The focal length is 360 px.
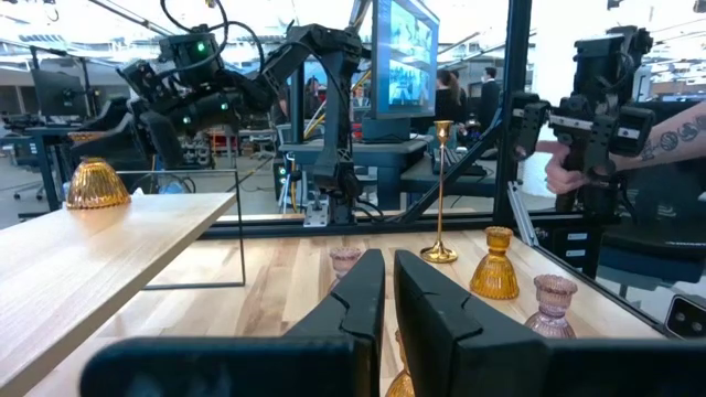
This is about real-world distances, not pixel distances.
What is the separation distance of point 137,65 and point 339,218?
50.1 centimetres

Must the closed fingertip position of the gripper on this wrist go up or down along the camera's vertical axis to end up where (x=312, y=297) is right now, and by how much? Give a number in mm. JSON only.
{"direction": "down", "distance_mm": 129}

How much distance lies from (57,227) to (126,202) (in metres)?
0.102

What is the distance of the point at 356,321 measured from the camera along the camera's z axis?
0.063 metres

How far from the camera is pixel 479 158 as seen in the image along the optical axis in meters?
0.808

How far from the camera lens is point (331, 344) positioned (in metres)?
0.035

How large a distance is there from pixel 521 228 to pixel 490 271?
0.901 feet

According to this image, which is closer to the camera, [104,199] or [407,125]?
[104,199]

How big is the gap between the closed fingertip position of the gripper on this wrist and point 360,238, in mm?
673

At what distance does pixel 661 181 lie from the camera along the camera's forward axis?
4.926 ft

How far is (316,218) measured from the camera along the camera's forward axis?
819 mm

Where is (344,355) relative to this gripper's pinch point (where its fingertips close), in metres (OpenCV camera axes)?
(-0.011, -0.004, -0.074)

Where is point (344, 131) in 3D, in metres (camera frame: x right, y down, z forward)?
(-0.023, -0.142, 0.722)

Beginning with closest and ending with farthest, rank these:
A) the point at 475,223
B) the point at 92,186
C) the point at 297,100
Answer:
the point at 92,186, the point at 475,223, the point at 297,100

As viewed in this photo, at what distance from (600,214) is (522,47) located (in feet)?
1.457

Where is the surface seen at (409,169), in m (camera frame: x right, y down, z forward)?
(0.172, -0.105, 1.146)

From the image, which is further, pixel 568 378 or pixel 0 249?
pixel 0 249

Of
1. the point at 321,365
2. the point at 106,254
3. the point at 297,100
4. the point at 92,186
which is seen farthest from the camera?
the point at 297,100

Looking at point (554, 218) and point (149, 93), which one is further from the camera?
point (554, 218)

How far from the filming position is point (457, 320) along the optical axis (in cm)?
6.4

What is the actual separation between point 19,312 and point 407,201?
972 millimetres

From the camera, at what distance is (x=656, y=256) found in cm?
132.0

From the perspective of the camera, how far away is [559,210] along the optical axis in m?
0.858

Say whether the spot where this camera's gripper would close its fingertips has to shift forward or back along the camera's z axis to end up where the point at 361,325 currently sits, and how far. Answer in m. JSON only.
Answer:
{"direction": "back", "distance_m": 0.047}

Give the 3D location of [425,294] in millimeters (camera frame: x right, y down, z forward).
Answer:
(15, 20, 76)

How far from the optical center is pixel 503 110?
0.741 m

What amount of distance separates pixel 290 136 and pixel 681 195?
1.609 m
